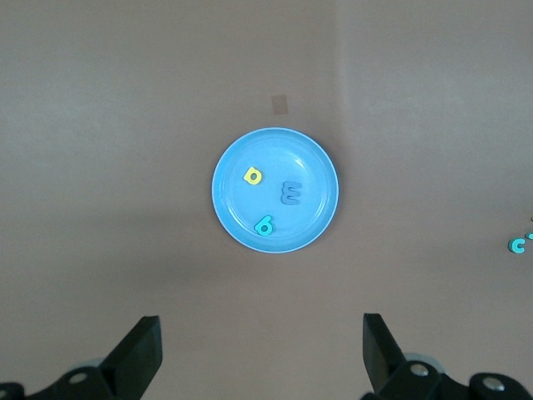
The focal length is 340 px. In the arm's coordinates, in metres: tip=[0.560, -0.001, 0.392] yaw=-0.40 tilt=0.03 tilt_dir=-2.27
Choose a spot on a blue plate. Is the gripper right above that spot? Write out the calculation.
Blue plate: at (275, 187)
Where the gripper would land: (281, 201)
Offset right in the picture ≈ -0.008 m
Offset up in the picture ≈ 0.022 m
Picture right, in the arm's axes = (cos(yaw), sin(yaw)) = (cos(-0.40), sin(-0.40)) = (0.921, -0.389)
Picture up, in the arm's axes = (-sin(yaw), cos(yaw)) = (0.389, 0.921)
Move = offset right × picture right + offset up × picture up = -0.008 × (0.921, -0.389) + 0.022 × (0.389, 0.921) = (0.001, 0.023) m
New position = tip + move = (0.560, -0.001) + (0.001, 0.023) = (0.561, 0.022) m
Distance to move = √(0.001² + 0.023²) = 0.023 m
Lined up (within 0.02 m)? 0.023 ≥ 0.02, so no
